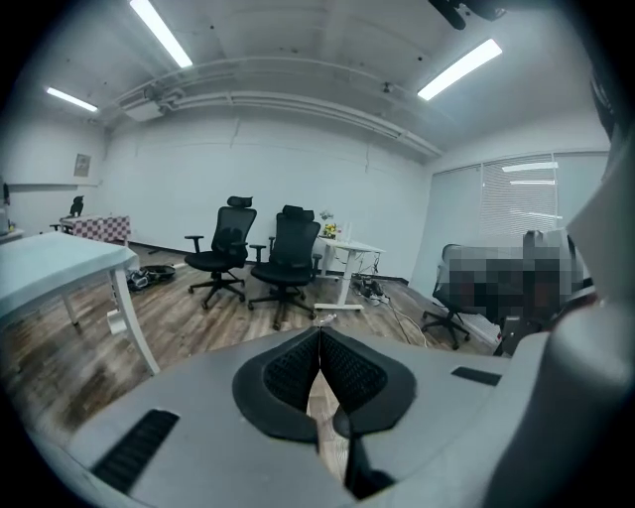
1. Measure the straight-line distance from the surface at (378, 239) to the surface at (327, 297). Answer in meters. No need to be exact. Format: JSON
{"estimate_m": 1.5}
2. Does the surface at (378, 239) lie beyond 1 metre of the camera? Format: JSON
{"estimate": true}
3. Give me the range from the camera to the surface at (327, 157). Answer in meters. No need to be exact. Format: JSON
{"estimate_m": 2.3}
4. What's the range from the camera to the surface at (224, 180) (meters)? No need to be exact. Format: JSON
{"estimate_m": 2.2}
